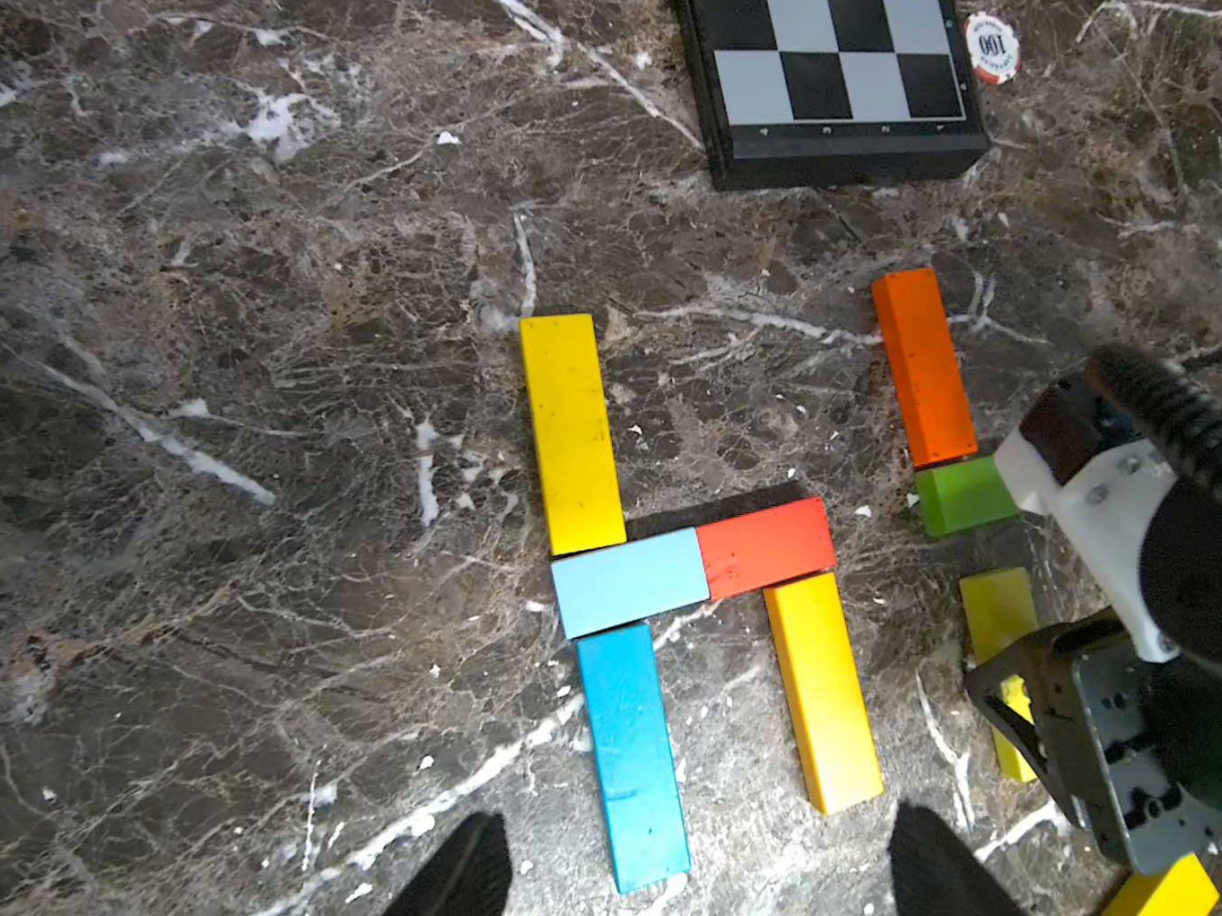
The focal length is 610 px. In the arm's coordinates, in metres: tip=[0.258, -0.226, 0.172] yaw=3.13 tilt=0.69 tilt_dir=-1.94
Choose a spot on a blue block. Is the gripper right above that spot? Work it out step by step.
Blue block: at (618, 659)
Where the gripper would land: (586, 700)
Gap right in the picture: about 0.012 m
Gap up in the picture: about 0.014 m
Picture right, in the arm's axes = (cos(yaw), sin(yaw)) = (cos(3.13), sin(3.13)) = (-1.000, 0.012)
Picture up, in the arm's axes = (-sin(yaw), cos(yaw)) = (-0.012, -1.000)
Move = gap right * picture right + gap up * picture up = 0.012 * (-1.000, 0.012) + 0.014 * (-0.012, -1.000) = (-0.012, -0.014) m
New position = tip + move = (0.258, -0.226) + (-0.012, -0.014) = (0.246, -0.240) m
Distance to move = sqrt((-0.012)^2 + (-0.014)^2) = 0.018 m
Lined up (within 0.02 m)? 0.018 < 0.02, so yes
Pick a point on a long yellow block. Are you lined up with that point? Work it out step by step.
Long yellow block: at (827, 708)
Where the gripper would land: (586, 700)
Gap right in the picture: about 0.101 m
Gap up in the picture: about -0.007 m
Picture right, in the arm's axes = (cos(yaw), sin(yaw)) = (cos(3.13), sin(3.13)) = (-1.000, 0.012)
Picture up, in the arm's axes = (-sin(yaw), cos(yaw)) = (-0.012, -1.000)
Move = gap right * picture right + gap up * picture up = 0.101 * (-1.000, 0.012) + (-0.007) * (-0.012, -1.000) = (-0.101, 0.008) m
New position = tip + move = (0.258, -0.226) + (-0.101, 0.008) = (0.157, -0.218) m
Distance to move = sqrt((-0.101)^2 + 0.008^2) = 0.101 m
Lined up (within 0.02 m)? 0.101 >= 0.02, so no
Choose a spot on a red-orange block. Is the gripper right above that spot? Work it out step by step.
Red-orange block: at (905, 293)
Where the gripper would land: (586, 700)
Gap right in the picture: about 0.149 m
Gap up in the picture: about 0.174 m
Picture right, in the arm's axes = (cos(yaw), sin(yaw)) = (cos(3.13), sin(3.13)) = (-1.000, 0.012)
Picture up, in the arm's axes = (-sin(yaw), cos(yaw)) = (-0.012, -1.000)
Move = gap right * picture right + gap up * picture up = 0.149 * (-1.000, 0.012) + 0.174 * (-0.012, -1.000) = (-0.151, -0.172) m
New position = tip + move = (0.258, -0.226) + (-0.151, -0.172) = (0.107, -0.398) m
Distance to move = sqrt((-0.151)^2 + (-0.172)^2) = 0.229 m
Lined up (within 0.02 m)? 0.229 >= 0.02, so no
